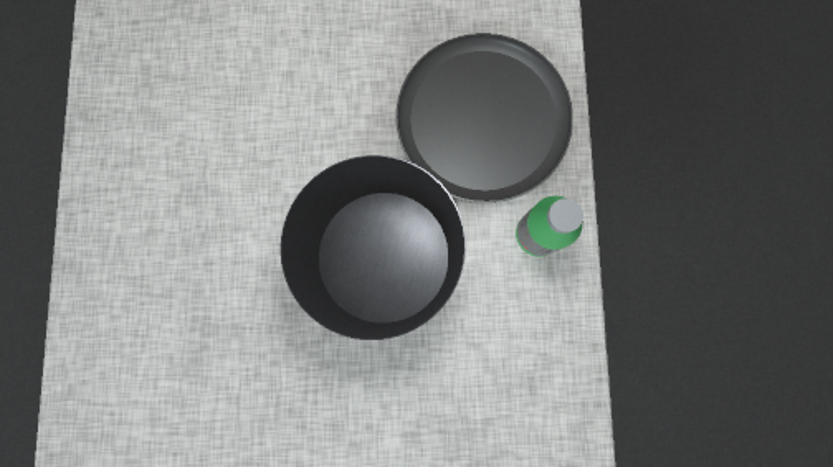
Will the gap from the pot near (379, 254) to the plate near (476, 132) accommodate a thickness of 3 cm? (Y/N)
N.

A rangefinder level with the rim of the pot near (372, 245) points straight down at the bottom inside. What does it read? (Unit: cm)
13 cm.

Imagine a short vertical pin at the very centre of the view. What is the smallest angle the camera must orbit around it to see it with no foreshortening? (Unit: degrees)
83°.

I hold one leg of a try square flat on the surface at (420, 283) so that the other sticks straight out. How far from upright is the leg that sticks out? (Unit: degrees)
0°.

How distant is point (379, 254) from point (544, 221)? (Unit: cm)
20 cm.

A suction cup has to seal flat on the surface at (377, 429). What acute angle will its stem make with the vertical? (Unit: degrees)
0°.

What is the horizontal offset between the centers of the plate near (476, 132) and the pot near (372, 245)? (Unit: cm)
19 cm.

